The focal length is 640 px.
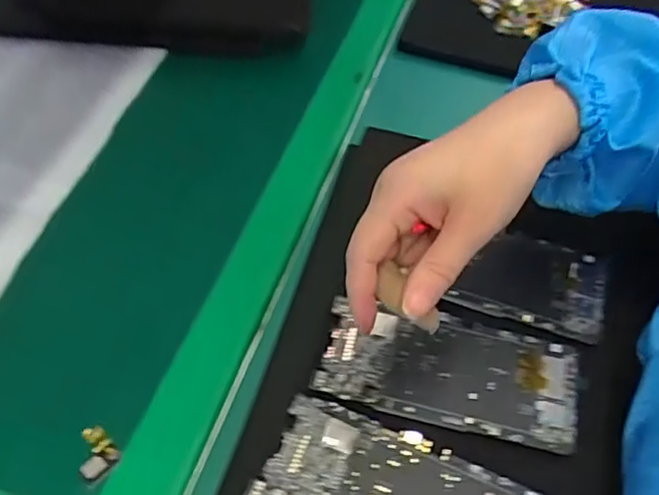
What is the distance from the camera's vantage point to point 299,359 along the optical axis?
1.646 feet

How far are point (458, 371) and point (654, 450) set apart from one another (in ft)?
0.381

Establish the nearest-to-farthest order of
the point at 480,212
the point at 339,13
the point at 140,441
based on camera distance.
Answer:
the point at 480,212 < the point at 140,441 < the point at 339,13

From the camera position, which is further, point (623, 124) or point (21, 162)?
point (21, 162)

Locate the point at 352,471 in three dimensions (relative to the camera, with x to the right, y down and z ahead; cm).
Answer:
(1.3, 12.6, 35.7)

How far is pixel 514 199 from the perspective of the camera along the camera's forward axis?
307mm

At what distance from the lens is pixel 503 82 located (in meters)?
0.613

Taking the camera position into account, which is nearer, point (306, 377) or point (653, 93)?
point (653, 93)

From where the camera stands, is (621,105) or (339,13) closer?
(621,105)

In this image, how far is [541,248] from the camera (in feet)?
1.470

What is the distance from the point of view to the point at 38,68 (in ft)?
1.820

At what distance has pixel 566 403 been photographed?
380 millimetres

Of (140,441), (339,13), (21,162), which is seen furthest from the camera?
(339,13)

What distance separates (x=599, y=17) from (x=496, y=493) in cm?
27.0

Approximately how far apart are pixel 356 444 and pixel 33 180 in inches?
12.45

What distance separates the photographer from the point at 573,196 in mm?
352

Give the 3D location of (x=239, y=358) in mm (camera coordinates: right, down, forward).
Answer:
(-61, 76, 439)

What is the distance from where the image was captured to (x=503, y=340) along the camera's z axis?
0.407 metres

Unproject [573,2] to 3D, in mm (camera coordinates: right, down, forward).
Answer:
(243, -242, 647)

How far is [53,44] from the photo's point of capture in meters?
0.580

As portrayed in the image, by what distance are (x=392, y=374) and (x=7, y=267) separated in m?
0.272

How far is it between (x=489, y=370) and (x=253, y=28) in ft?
1.204

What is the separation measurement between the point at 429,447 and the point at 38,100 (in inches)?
16.25
